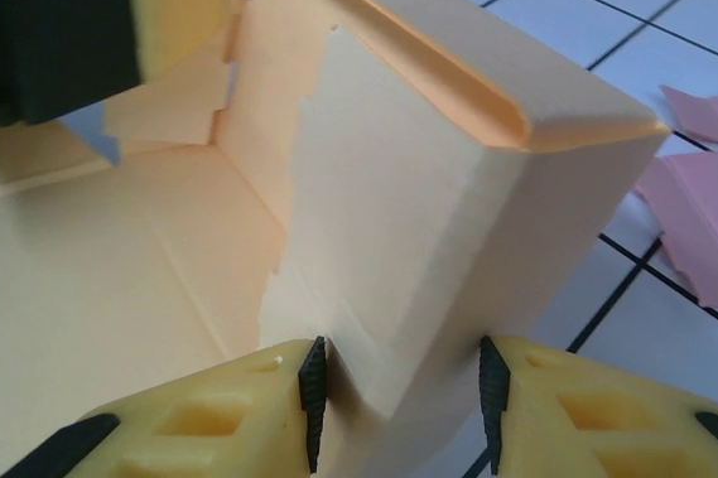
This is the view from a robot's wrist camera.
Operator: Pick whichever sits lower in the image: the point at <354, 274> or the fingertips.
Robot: the fingertips
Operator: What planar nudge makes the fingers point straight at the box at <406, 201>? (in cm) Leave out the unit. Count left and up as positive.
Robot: (0.0, 3.5)
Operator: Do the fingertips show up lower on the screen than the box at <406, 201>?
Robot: yes
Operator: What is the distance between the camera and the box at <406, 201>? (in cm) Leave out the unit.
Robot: 7.8
